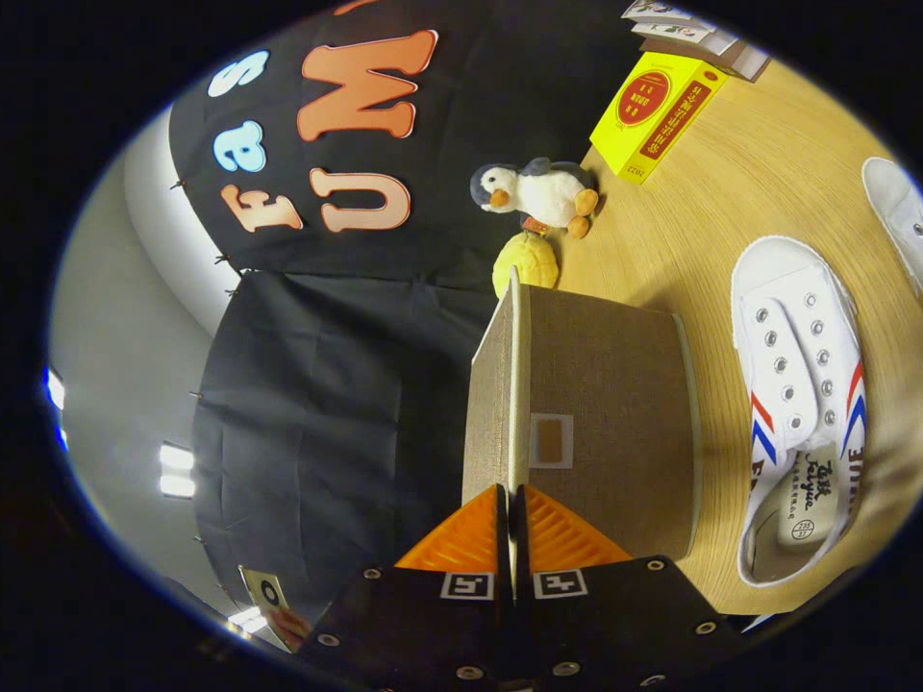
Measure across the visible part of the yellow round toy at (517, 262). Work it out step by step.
Actual span: about 12.3 cm
Edges: (493, 267), (556, 256)
Span in the image = sqrt((556 - 493)^2 + (267 - 256)^2) = 64 px
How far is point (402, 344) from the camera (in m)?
1.14
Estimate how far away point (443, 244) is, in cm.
97.7
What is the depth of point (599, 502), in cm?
17.8
